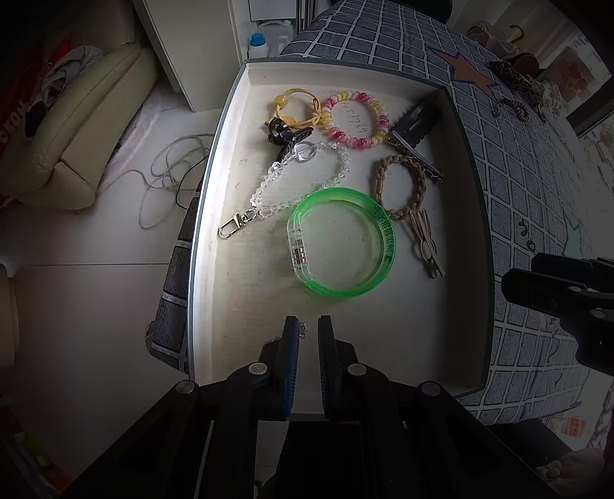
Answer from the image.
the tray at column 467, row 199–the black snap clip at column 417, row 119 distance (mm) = 96
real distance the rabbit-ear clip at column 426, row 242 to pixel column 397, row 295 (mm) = 48
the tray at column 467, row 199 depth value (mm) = 168
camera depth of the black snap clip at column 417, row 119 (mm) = 189
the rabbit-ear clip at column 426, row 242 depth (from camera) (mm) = 170
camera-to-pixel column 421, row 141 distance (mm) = 189
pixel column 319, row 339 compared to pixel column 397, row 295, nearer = pixel column 319, row 339
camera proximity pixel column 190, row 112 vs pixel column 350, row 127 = pixel column 350, row 127
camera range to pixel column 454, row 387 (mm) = 146
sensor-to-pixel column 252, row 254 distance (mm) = 169
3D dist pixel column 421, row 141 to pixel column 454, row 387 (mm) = 222
